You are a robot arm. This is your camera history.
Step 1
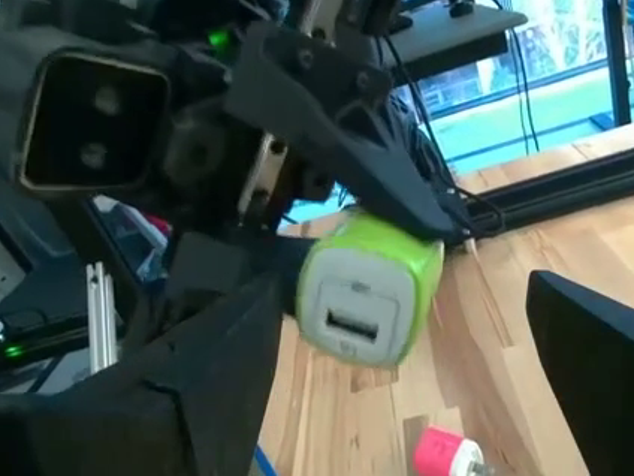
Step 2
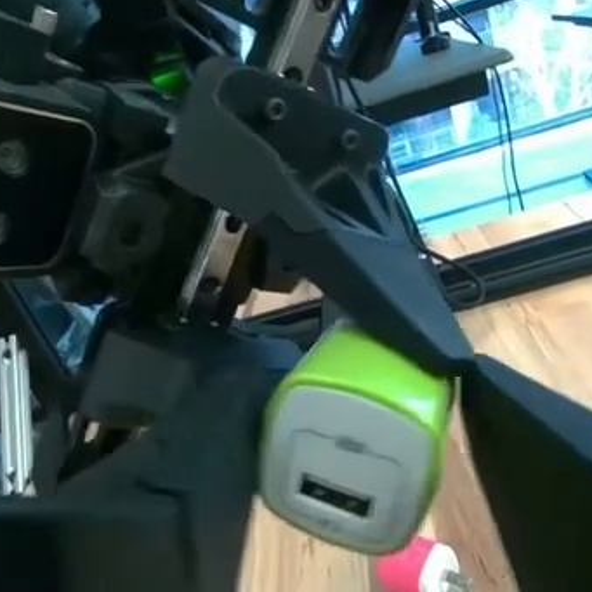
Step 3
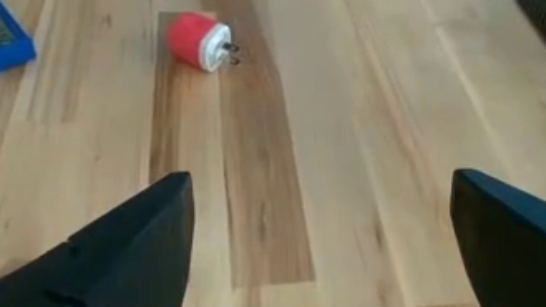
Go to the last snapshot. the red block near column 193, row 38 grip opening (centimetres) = 5
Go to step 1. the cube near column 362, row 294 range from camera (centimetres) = 11
